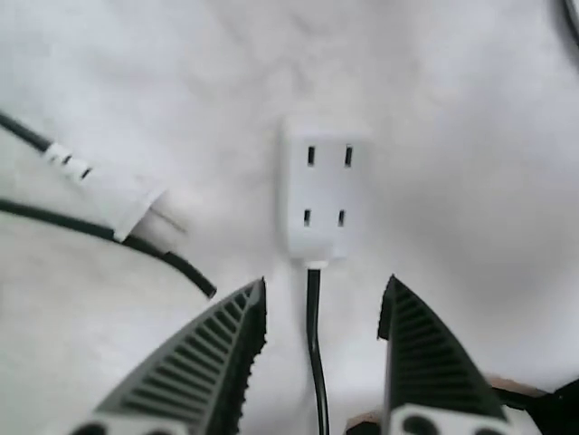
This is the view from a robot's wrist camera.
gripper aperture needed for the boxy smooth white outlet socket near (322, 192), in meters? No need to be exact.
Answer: About 0.03 meters
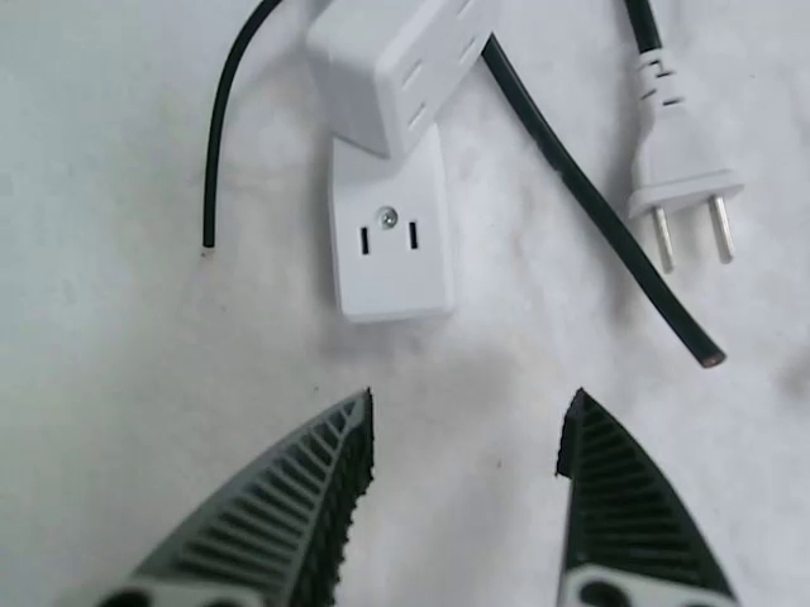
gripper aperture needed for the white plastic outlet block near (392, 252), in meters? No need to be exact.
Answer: About 0.03 meters
